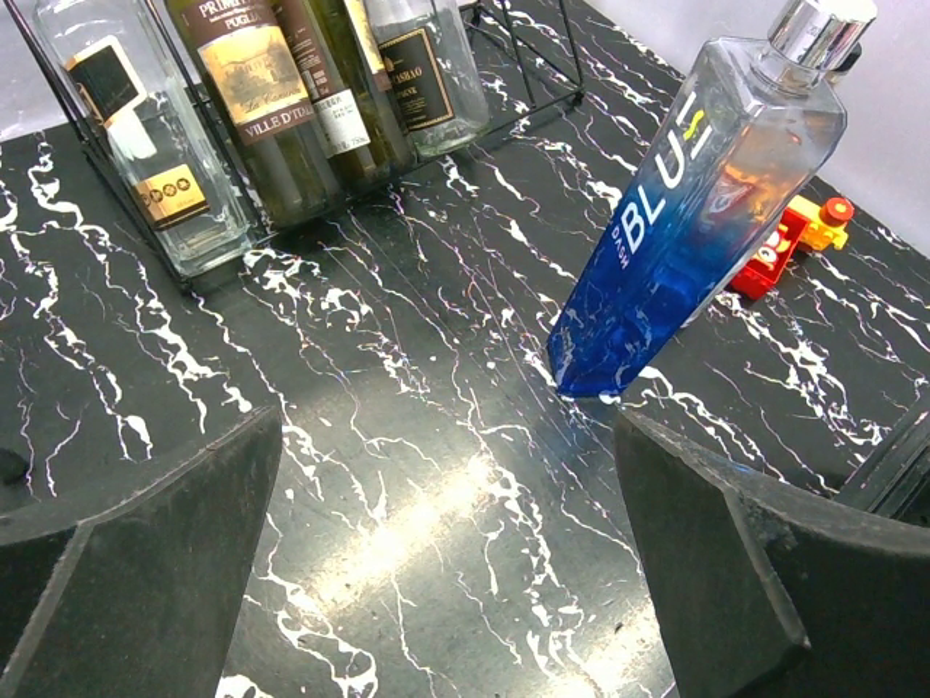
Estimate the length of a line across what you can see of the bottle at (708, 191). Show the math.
Real span: about 7.5 cm
Edge pixels: (646, 158), (771, 225)
Span in pixels = sqrt((771 - 646)^2 + (225 - 158)^2) = 142 px
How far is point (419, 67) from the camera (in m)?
0.506
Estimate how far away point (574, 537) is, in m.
0.417
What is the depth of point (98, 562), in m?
0.066
